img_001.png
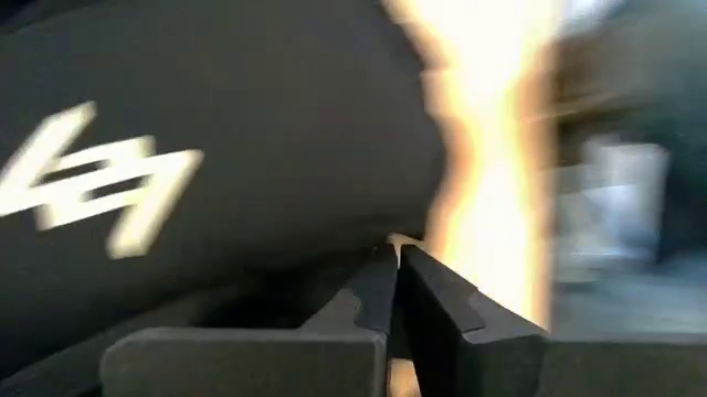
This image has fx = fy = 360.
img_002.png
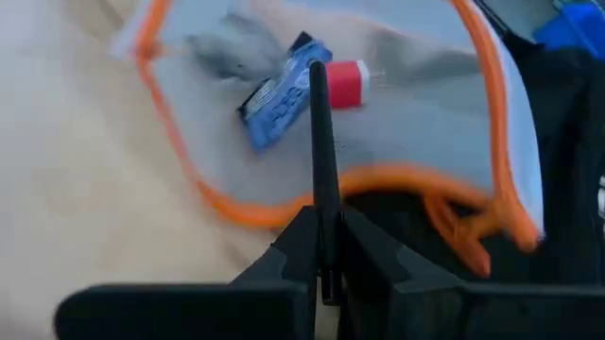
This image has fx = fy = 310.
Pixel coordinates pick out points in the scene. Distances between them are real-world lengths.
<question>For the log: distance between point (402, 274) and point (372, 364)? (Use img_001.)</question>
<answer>Approximately 5.5 centimetres.</answer>
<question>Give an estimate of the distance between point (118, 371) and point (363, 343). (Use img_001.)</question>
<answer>Approximately 2.4 centimetres.</answer>
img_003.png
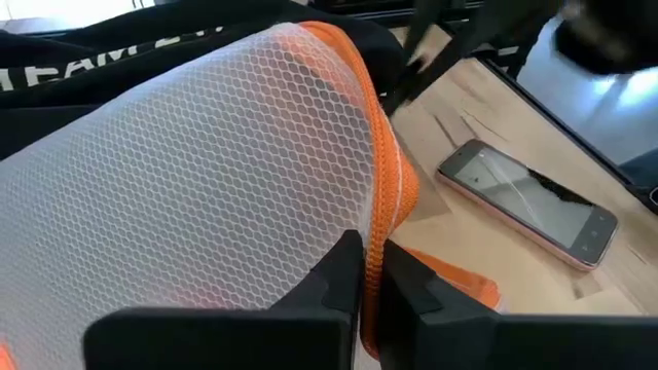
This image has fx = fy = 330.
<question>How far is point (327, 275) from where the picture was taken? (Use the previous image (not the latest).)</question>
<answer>Approximately 8.9 centimetres.</answer>
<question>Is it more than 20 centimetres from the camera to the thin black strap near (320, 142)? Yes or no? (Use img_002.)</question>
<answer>No.</answer>
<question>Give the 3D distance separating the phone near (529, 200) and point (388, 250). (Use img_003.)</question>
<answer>Approximately 27.8 centimetres.</answer>
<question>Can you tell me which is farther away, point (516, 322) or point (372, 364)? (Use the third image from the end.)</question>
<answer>Point (516, 322).</answer>
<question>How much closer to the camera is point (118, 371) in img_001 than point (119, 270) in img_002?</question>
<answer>16.2 centimetres.</answer>
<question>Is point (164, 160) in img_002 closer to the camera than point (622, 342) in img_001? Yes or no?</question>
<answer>No.</answer>
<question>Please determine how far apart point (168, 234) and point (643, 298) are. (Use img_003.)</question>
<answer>Approximately 34.0 centimetres.</answer>
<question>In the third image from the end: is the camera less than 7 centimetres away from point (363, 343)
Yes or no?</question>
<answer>Yes.</answer>
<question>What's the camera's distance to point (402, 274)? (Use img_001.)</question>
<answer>Approximately 8.9 centimetres.</answer>
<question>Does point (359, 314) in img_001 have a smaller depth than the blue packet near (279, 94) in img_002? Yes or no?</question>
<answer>Yes.</answer>
